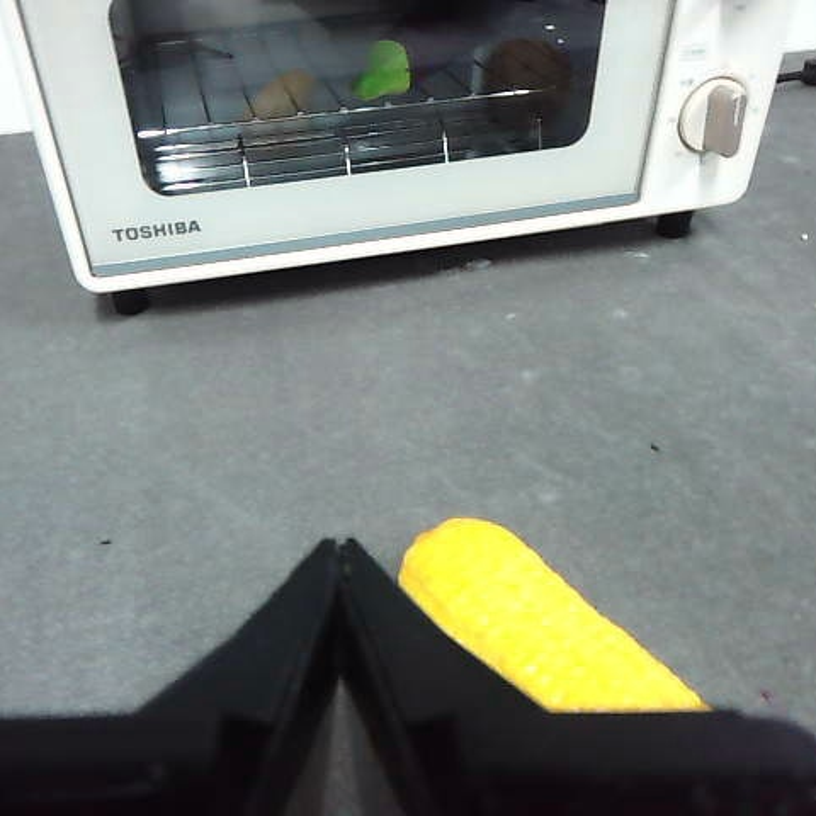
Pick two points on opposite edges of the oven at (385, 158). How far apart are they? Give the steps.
Physical size ≈ 36.1 cm
Endpoints: (39, 158), (757, 158)
Size in pixels = 757 - 39 = 718 px
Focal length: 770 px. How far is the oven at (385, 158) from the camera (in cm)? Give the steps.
Distance from the camera = focal length * physical size / size in pixels = 770 * 36.1 / 718 = 38.7 cm
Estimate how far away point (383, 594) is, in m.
0.107
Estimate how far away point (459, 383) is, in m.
0.356
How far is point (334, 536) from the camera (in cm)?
28.4
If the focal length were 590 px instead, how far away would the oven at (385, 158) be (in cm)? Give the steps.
Distance from the camera = focal length * physical size / size in pixels = 590 * 36.1 / 718 = 29.7 cm
